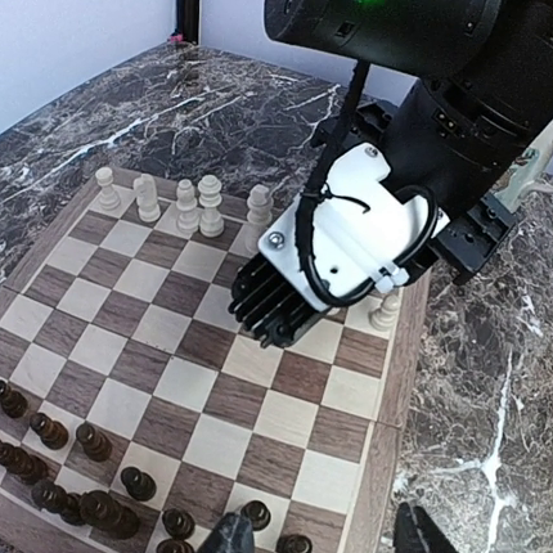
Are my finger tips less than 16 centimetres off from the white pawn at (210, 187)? no
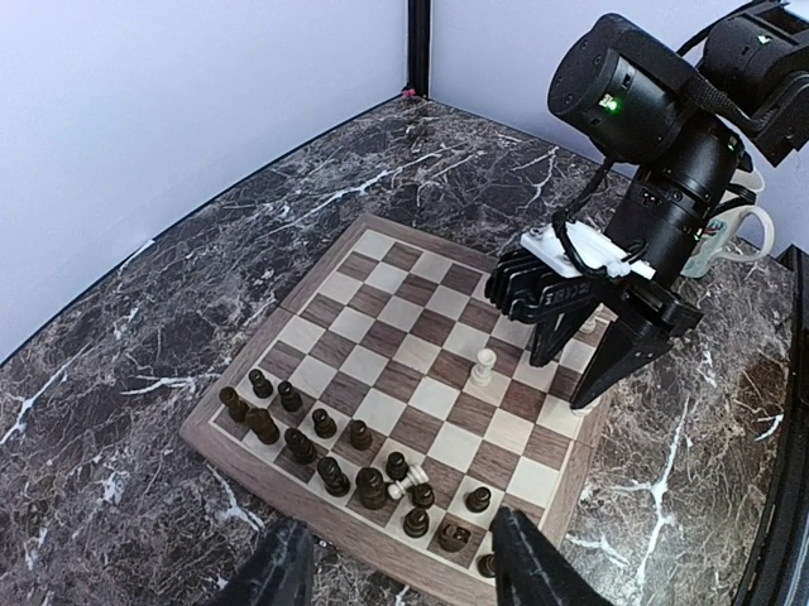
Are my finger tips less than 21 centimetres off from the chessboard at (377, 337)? no
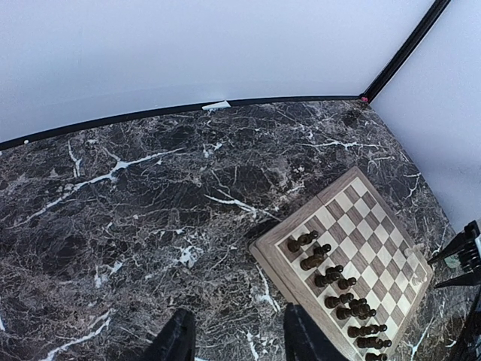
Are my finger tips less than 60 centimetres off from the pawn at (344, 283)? yes
